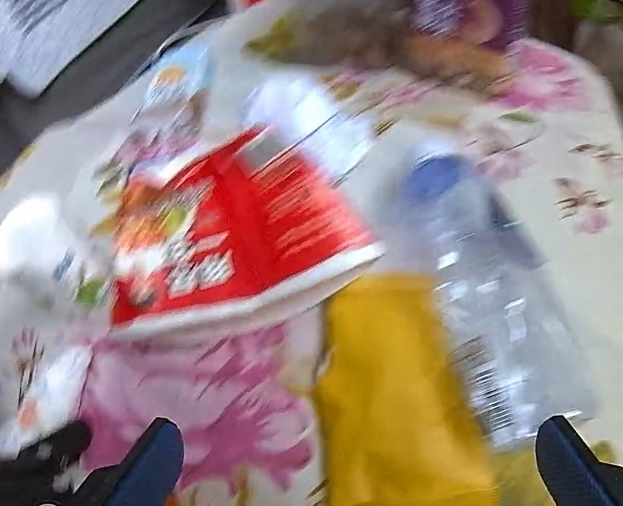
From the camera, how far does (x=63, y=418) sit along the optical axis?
21.1 cm

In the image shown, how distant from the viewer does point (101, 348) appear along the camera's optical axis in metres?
0.251

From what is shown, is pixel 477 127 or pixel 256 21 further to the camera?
pixel 256 21

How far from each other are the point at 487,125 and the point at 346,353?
211 mm

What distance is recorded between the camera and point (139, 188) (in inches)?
8.71

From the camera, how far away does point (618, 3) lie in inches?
22.24

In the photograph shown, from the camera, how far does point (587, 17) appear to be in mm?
633

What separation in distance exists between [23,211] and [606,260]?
0.356 metres

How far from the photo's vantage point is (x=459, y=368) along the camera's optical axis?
0.586 ft

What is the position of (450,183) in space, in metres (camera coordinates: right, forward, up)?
(0.078, 0.239, 0.041)

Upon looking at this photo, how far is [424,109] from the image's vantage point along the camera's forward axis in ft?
1.067

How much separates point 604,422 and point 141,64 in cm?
107.2

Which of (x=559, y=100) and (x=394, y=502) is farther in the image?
(x=559, y=100)

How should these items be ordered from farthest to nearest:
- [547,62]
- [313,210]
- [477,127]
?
[547,62] → [477,127] → [313,210]

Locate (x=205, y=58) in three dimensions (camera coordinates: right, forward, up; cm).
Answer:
(-10.6, 39.0, 19.0)

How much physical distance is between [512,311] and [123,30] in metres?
0.973

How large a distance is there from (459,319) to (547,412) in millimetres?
59

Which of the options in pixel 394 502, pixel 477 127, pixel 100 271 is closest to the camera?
pixel 394 502

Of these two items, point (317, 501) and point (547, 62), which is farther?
point (547, 62)

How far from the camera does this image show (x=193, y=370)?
0.764 ft

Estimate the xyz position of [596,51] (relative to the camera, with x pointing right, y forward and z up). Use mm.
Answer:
(529, 650, 411)

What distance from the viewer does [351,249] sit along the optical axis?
20.4 cm

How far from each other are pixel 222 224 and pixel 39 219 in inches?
4.33
